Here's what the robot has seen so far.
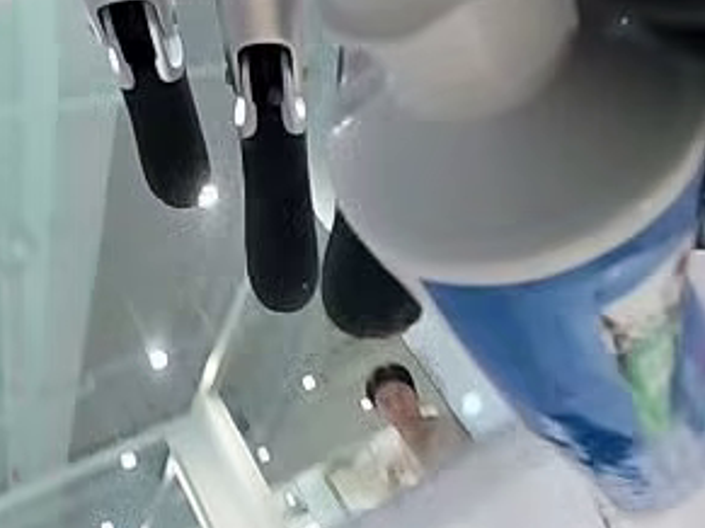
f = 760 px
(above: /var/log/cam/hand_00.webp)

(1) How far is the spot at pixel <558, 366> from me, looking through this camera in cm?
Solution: About 8.5 cm
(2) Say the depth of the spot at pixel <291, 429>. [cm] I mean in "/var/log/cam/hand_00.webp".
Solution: About 54.3 cm
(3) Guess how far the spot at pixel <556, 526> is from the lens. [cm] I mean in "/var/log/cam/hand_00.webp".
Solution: About 56.8 cm
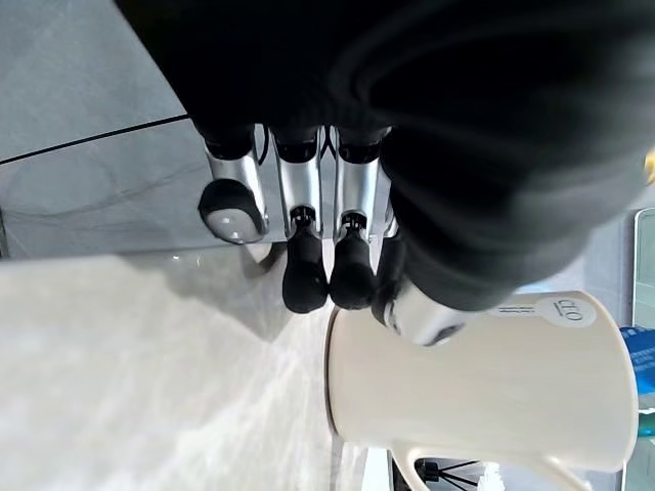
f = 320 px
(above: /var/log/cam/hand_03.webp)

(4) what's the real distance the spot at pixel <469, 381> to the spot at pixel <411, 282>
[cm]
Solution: About 10.0 cm
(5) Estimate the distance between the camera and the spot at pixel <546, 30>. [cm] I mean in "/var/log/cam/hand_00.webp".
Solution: About 6.7 cm
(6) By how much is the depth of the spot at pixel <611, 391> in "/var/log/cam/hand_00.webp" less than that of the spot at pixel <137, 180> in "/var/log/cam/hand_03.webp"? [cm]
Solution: 39.0 cm
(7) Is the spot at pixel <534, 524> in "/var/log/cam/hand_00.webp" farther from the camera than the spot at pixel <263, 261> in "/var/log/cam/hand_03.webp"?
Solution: Yes
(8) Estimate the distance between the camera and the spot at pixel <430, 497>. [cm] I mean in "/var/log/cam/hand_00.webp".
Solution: About 55.0 cm
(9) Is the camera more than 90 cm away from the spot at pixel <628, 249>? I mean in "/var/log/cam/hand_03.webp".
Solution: No
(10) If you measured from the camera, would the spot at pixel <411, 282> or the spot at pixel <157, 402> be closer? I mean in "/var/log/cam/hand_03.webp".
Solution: The spot at pixel <157, 402>
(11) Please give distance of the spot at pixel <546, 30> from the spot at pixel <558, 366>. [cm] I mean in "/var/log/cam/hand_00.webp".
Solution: About 3.7 cm
